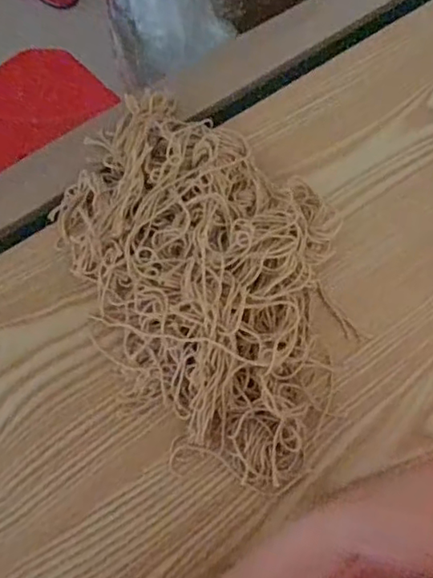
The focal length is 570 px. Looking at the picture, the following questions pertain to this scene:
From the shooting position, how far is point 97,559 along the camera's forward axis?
36.3cm

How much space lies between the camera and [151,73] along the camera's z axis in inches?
31.71

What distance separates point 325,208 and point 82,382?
213 millimetres

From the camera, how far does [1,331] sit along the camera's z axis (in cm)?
41.4

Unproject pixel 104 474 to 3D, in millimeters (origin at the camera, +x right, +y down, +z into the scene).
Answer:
(-74, 122, 380)

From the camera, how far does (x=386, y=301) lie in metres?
0.42

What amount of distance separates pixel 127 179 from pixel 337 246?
0.536 ft

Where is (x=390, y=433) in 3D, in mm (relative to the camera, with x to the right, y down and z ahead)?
(118, 98, 384)

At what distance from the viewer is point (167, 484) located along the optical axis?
37.3 cm

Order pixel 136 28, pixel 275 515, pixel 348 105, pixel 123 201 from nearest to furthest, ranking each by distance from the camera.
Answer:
pixel 275 515 → pixel 123 201 → pixel 348 105 → pixel 136 28

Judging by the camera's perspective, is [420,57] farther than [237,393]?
Yes

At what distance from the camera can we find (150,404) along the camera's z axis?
38.8 cm

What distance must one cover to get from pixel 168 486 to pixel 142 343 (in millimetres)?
95

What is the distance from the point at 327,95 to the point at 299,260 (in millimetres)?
183

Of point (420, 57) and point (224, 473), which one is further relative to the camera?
point (420, 57)

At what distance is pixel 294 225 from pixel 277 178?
58 mm

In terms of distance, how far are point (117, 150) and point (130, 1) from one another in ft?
1.39

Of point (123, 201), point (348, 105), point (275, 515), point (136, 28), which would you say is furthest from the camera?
point (136, 28)

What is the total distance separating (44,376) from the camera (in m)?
0.40

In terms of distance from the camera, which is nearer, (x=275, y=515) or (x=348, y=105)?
(x=275, y=515)

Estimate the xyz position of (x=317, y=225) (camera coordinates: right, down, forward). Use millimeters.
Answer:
(72, -45, 409)

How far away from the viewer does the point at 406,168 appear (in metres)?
0.46

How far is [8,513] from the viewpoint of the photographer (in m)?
0.37
